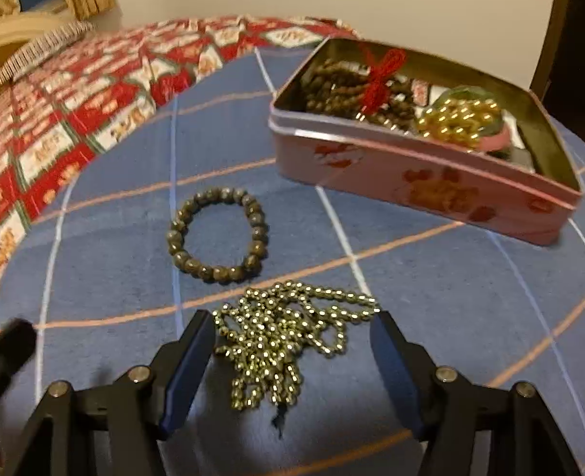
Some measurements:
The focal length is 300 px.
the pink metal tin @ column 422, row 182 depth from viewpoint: 5.8 inches
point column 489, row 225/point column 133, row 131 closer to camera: Point column 489, row 225
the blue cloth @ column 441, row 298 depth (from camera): 5.2 inches
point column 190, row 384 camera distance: 3.2 inches
